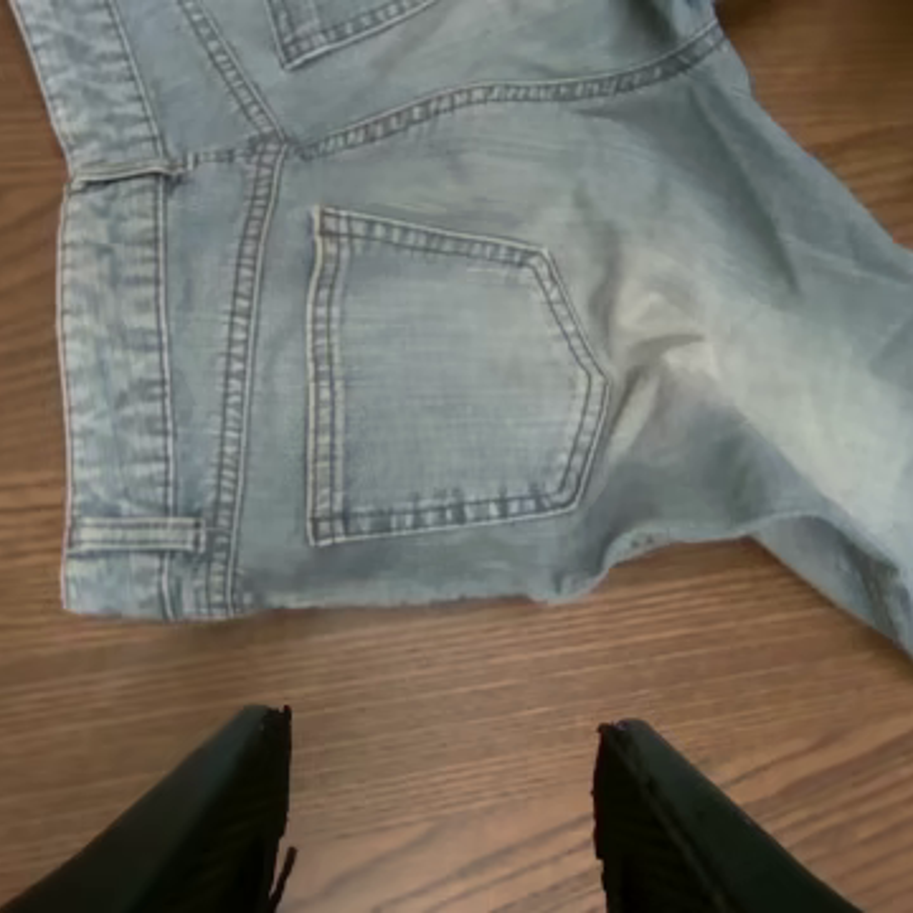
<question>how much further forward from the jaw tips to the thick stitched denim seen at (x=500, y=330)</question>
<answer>around 28.3 centimetres</answer>
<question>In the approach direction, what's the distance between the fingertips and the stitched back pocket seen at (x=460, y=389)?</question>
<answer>around 26.6 centimetres</answer>
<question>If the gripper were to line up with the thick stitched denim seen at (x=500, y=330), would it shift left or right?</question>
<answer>right</answer>
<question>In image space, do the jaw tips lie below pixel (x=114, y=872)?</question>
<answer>no</answer>
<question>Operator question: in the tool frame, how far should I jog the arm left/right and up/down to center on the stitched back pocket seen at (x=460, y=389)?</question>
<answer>right by 0.5 centimetres, then down by 5.9 centimetres</answer>
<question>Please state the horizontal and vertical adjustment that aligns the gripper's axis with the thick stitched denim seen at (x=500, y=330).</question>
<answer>right by 2.3 centimetres, then down by 3.8 centimetres</answer>
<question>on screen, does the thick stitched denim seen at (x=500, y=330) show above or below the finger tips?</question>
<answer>above</answer>
